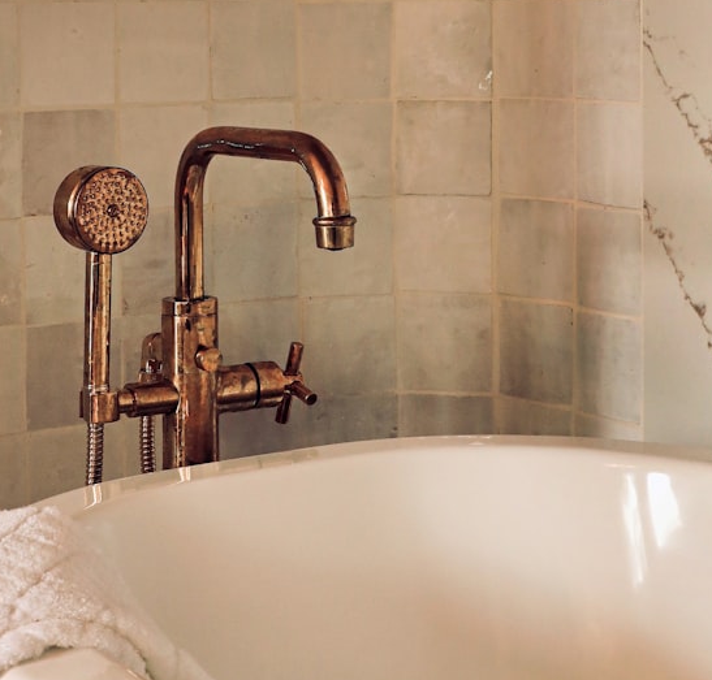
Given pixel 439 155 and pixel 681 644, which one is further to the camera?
pixel 439 155

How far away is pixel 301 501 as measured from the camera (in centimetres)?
148

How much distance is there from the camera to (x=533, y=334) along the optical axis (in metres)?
1.92

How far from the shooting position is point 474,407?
198 centimetres

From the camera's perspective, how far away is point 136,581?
1.31 m

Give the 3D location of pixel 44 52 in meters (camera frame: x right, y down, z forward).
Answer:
(-0.35, -0.32, 1.72)

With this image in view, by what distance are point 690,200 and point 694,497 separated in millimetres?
407

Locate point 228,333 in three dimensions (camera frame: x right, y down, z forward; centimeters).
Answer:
(-16, -1, 186)

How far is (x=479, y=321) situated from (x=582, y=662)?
0.61m

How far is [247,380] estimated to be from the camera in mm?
1709

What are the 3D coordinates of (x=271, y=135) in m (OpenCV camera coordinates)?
(-0.09, -0.21, 1.56)

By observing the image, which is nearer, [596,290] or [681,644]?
[681,644]

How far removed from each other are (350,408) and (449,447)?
0.43m

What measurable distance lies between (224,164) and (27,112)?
0.82 ft

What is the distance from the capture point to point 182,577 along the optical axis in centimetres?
136

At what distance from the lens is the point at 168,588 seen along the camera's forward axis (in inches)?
52.7

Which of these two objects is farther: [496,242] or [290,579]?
[496,242]

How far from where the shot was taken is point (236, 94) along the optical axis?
1836 mm

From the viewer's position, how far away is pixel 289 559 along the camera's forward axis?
4.77 feet

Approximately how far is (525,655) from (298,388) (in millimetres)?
434

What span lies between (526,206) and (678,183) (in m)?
0.25
